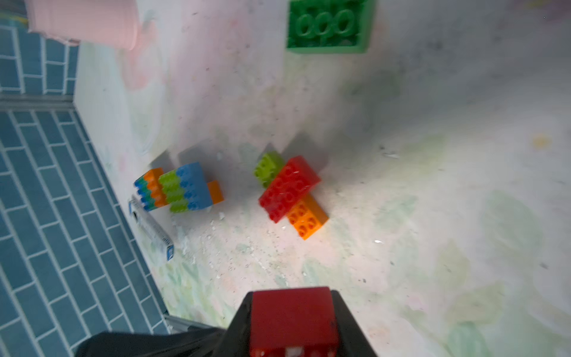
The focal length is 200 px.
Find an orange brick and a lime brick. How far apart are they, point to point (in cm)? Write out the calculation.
Orange brick: at (308, 220), depth ≈ 21.0 cm
Lime brick: at (266, 166), depth ≈ 22.4 cm
Offset across the image ≈ 7.0 cm
Depth offset = 22.4 - 21.0 = 1.4 cm
Total distance = sqrt(offset across the image^2 + depth offset^2) = sqrt(7.0^2 + 1.4^2) = 7.1 cm
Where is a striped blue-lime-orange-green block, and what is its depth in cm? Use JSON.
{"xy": [182, 188], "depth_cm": 30.0}
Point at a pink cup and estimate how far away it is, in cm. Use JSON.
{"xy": [83, 22], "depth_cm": 28.6}
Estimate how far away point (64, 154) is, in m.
0.616
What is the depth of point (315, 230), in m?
0.212
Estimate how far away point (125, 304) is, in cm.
64.2
